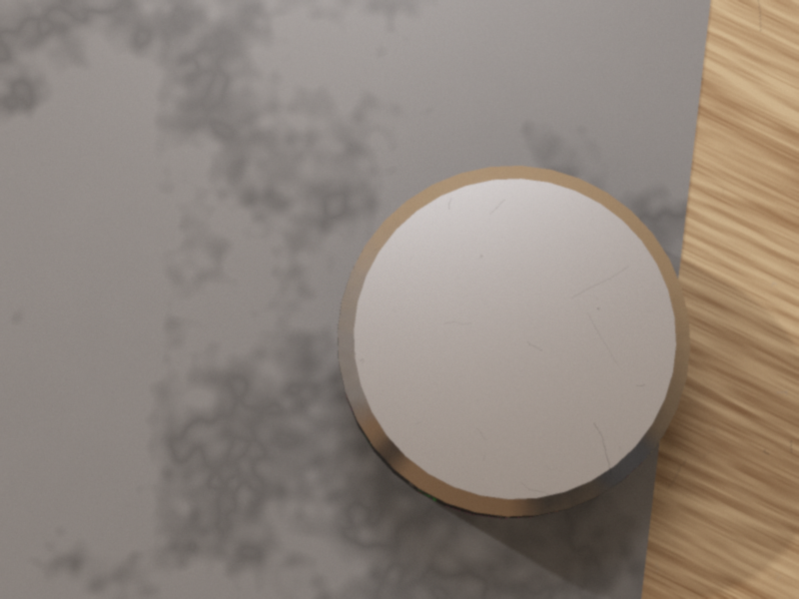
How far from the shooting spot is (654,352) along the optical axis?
485 mm

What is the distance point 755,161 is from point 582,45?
0.054 m

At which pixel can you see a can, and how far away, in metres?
[512,341], 0.485 metres

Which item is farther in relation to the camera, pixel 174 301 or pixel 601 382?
pixel 174 301

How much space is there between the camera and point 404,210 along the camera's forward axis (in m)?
0.491

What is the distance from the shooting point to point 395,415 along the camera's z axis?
482 millimetres

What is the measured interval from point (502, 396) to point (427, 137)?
80 mm

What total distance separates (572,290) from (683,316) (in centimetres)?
2.8

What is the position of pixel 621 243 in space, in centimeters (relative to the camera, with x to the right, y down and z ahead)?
(5.3, -1.4, 48.8)

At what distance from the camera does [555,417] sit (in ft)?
1.583

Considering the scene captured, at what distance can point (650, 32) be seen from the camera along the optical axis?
1.739ft

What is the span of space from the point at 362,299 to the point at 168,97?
8.4 cm

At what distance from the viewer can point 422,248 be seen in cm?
48.7

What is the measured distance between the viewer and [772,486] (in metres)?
0.516

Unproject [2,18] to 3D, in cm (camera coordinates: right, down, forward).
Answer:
(-10.4, -7.3, 53.0)

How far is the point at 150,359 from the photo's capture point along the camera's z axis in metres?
0.519
